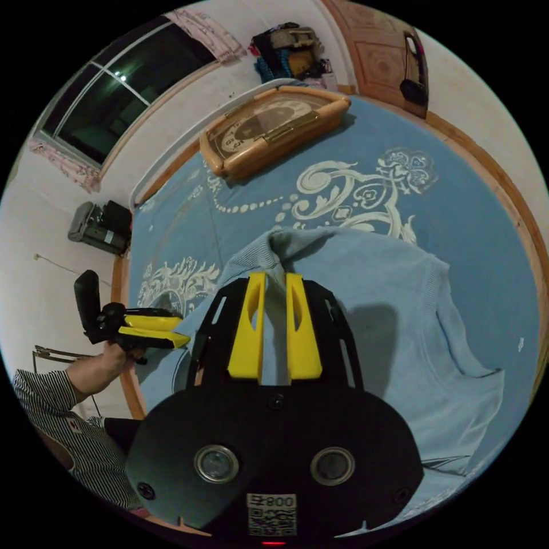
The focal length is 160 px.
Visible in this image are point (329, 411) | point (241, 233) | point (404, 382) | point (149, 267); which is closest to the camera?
point (329, 411)

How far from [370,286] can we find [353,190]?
157 millimetres

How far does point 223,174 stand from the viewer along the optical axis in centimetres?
29.0

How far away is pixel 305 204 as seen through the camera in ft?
0.816

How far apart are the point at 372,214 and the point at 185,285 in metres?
0.377

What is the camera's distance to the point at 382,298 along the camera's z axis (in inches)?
6.91

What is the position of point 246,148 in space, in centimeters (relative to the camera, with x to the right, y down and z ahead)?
(-5.8, -25.9, 24.9)

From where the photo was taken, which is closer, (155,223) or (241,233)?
(241,233)

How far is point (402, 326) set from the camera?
15.8 cm

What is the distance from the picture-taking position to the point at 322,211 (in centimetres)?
23.4

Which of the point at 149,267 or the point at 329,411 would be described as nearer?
the point at 329,411

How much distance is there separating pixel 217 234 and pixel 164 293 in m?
0.206

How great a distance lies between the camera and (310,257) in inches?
8.89

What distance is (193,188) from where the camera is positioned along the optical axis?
0.412 m

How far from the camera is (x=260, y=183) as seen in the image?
0.301 metres

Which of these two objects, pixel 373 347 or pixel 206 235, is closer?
pixel 373 347

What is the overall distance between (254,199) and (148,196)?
25.60 inches

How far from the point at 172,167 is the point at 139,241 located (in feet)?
1.112

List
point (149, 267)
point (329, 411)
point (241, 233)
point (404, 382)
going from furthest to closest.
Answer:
1. point (149, 267)
2. point (241, 233)
3. point (404, 382)
4. point (329, 411)

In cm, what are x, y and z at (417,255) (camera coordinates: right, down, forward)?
(19.0, -3.3, 16.4)

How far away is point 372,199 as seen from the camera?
0.672 ft

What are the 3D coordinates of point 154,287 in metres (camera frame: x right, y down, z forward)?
(-0.343, 0.019, 0.374)

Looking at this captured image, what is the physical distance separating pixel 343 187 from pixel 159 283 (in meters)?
0.476
